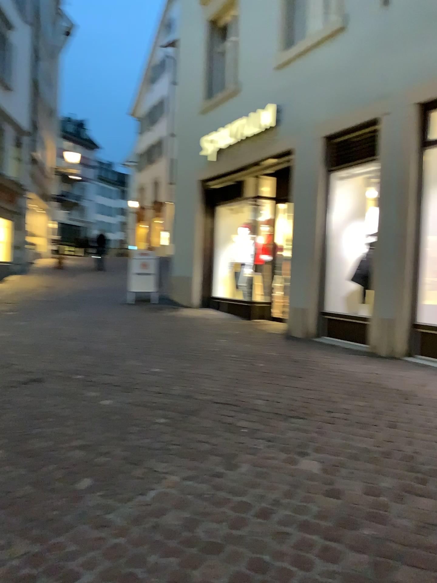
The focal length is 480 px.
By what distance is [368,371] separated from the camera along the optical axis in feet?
14.7

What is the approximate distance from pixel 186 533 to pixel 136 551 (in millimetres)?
226

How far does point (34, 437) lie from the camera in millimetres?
3182

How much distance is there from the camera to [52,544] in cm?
206

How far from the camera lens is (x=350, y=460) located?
268 cm

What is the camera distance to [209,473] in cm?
261

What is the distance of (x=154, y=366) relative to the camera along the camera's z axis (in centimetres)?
480

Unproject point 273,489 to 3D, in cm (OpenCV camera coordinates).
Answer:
(28, 102, 242)

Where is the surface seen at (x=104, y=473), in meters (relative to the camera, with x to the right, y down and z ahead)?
(-0.62, 1.03, 2.64)

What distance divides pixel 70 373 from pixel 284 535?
122 inches

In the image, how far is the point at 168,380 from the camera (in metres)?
4.34

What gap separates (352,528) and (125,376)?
2.84 metres

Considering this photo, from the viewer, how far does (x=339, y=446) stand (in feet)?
9.37

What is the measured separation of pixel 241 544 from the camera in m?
2.01

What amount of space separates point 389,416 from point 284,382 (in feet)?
3.43

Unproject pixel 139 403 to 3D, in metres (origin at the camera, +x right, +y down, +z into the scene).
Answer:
(-0.61, 0.91, 3.75)

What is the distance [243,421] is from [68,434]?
1.17 m
